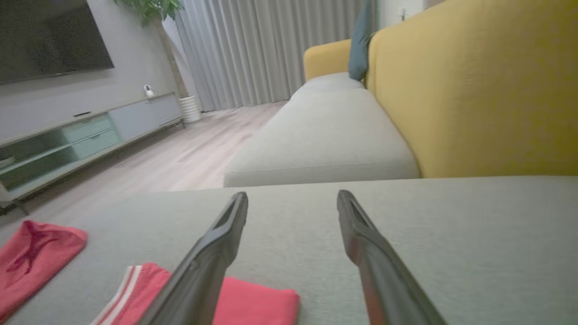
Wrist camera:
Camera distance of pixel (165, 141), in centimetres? About 263.8 centimetres.
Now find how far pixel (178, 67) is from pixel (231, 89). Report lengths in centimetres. About 85.8 centimetres.
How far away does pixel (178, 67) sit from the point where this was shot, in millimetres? About 3399 millimetres.
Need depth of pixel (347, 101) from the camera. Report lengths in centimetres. About 111.8 centimetres.
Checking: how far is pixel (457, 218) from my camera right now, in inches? About 11.1 inches.
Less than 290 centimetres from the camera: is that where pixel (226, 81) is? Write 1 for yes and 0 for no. 0
